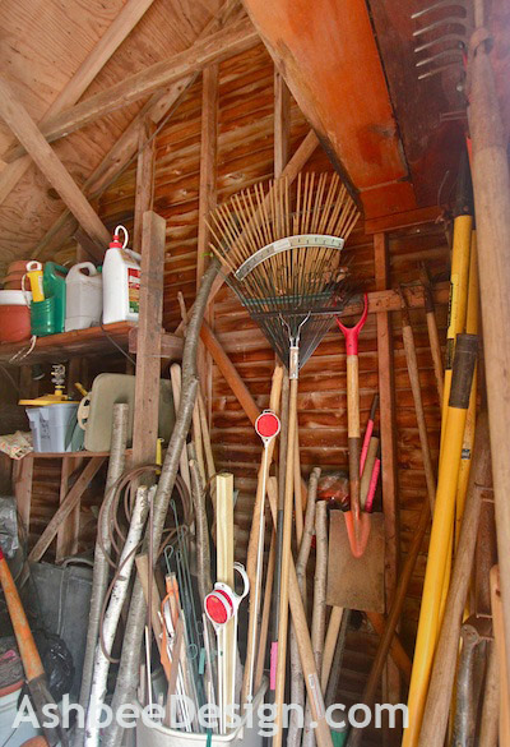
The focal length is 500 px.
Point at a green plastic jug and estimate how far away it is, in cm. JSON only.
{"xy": [55, 291], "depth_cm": 177.4}
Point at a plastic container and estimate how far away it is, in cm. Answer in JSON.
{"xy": [121, 281], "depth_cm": 160.2}
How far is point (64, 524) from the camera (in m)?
1.987
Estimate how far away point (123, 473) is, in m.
1.505
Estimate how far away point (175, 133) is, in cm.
200.8
